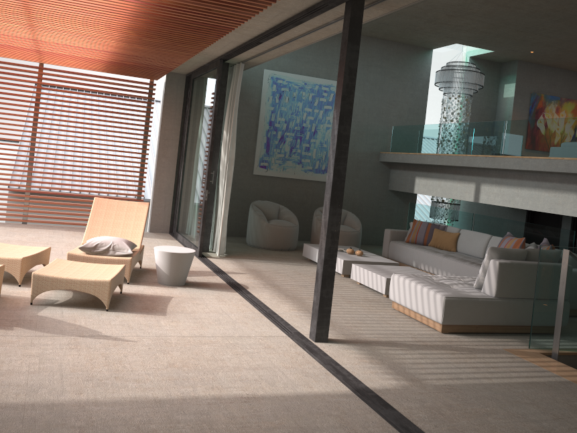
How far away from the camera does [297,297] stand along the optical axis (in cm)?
675

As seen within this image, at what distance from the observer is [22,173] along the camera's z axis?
1306 cm

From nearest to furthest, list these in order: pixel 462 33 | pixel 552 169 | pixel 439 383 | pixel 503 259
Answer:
pixel 439 383, pixel 503 259, pixel 552 169, pixel 462 33

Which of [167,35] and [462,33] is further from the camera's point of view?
[462,33]

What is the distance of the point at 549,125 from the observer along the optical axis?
844 centimetres

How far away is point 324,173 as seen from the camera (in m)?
12.0

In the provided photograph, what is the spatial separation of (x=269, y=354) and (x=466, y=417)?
5.06 ft

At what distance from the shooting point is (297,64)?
11.5 m

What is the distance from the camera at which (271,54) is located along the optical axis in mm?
7922

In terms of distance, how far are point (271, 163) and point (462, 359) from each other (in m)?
7.01

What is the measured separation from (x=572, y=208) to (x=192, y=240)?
5.46 meters

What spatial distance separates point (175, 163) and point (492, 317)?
666 cm

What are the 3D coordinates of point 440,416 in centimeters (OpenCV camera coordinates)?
(95, 125, 386)

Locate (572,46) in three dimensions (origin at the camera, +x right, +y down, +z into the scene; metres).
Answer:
(5.39, -3.22, 11.13)

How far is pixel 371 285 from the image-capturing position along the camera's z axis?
298 inches

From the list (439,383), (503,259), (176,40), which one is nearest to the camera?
(439,383)

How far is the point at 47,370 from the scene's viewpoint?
12.7ft

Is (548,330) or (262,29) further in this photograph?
(262,29)

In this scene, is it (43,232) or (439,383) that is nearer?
(439,383)

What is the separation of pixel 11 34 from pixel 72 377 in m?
5.32

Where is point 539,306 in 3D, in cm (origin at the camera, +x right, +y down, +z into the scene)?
(237, 84, 573)

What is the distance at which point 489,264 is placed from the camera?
6143mm

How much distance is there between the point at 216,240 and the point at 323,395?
5.41 metres
